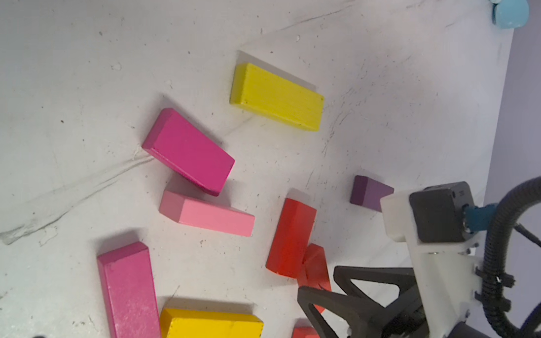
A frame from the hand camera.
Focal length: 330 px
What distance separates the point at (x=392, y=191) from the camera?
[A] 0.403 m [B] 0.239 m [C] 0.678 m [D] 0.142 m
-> A
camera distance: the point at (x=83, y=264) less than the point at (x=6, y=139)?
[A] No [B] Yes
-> A
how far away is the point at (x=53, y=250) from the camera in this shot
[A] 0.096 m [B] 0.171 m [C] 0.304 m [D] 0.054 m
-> B
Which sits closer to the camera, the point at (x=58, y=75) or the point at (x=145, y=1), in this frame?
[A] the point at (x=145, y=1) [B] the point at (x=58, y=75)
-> B
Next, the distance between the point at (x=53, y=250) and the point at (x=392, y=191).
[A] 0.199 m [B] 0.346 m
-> B
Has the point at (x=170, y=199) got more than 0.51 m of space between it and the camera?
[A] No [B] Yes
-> A
